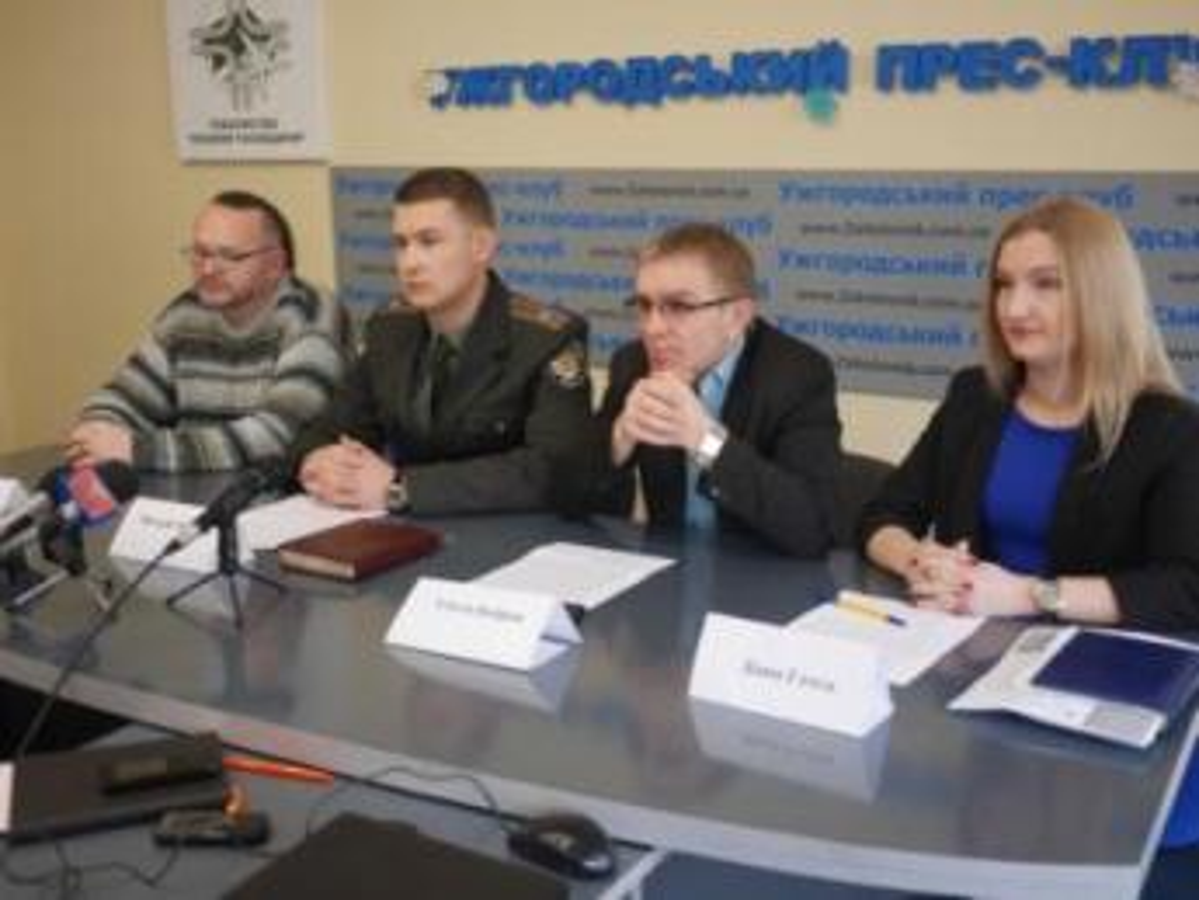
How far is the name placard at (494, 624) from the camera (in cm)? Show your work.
Opposite edges: (398, 609), (581, 641)
True span ≈ 24.1 cm
Apparent span = sqrt((581 - 398)^2 + (641 - 609)^2) = 186 px
Focal length ≈ 1380 px
Depth = focal length * true span / apparent span = 1380 * 24.1 / 186 = 178.8 cm
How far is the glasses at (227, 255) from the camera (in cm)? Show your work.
Opposite edges: (183, 251), (273, 251)
True span ≈ 18.1 cm
Apparent span = 273 - 183 = 90 px
Depth = focal length * true span / apparent span = 1380 * 18.1 / 90 = 277.5 cm
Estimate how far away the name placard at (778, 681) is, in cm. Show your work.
Opposite edges: (693, 657), (892, 702)
True span ≈ 23.5 cm
Apparent span = sqrt((892 - 693)^2 + (702 - 657)^2) = 204 px
Depth = focal length * true span / apparent span = 1380 * 23.5 / 204 = 159.0 cm
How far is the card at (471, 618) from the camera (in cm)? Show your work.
Opposite edges: (398, 609), (581, 641)
True span ≈ 24.1 cm
Apparent span = sqrt((581 - 398)^2 + (641 - 609)^2) = 186 px
Depth = focal length * true span / apparent span = 1380 * 24.1 / 186 = 178.8 cm
